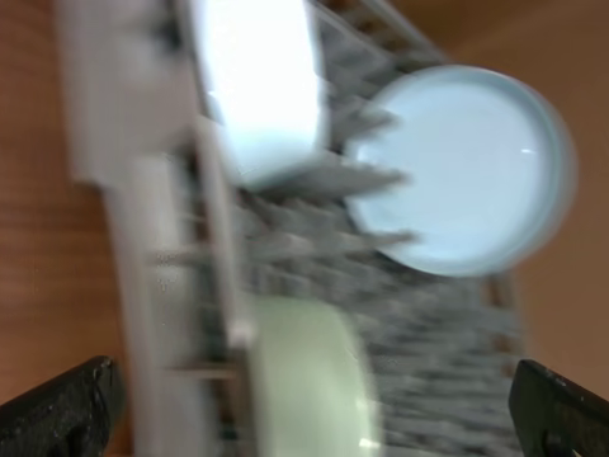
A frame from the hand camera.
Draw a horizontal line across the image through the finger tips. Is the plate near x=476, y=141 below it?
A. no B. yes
A

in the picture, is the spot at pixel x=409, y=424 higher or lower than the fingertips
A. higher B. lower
B

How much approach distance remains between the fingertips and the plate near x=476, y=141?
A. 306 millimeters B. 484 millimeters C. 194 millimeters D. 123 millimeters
A

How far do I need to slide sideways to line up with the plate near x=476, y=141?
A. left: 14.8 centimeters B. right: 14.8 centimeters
B

